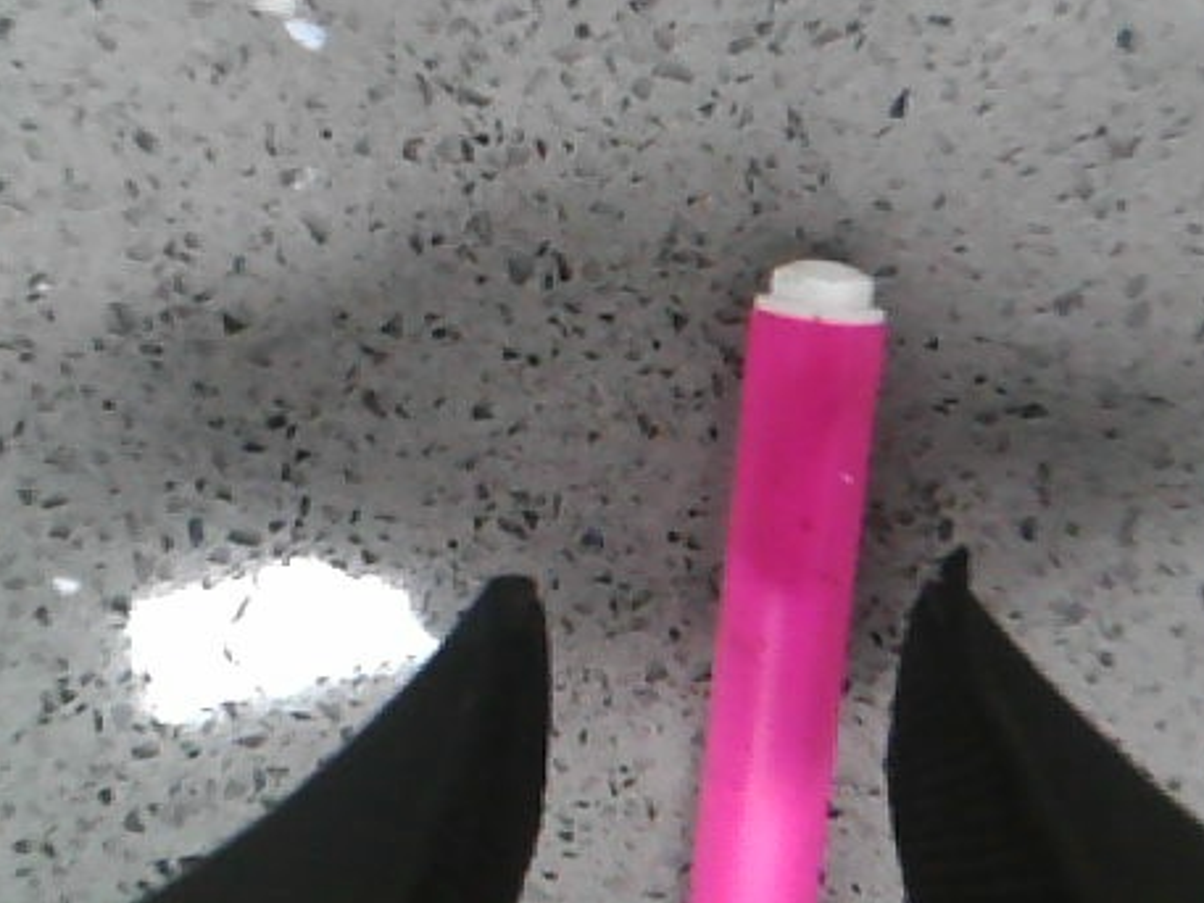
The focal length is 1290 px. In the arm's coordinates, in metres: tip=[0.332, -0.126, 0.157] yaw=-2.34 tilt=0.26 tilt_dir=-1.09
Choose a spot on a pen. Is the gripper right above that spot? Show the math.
Pen: at (794, 619)
Going straight down, the gripper lands at: (692, 527)
Gap right in the image ≈ 0.011 m
Gap up in the image ≈ -0.007 m
Image right, in the arm's axes = (cos(yaw), sin(yaw)) = (cos(-2.34), sin(-2.34)) = (-0.696, -0.718)
Image up, in the arm's axes = (-sin(yaw), cos(yaw)) = (0.718, -0.696)
Move = gap right × image right + gap up × image up = 0.011 × (-0.696, -0.718) + (-0.007) × (0.718, -0.696) = (-0.013, -0.003) m
New position = tip + move = (0.332, -0.126) + (-0.013, -0.003) = (0.319, -0.129) m
Distance to move = √((-0.013)² + (-0.003)²) = 0.013 m
Lined up (within 0.02 m)? 0.013 < 0.02, so yes
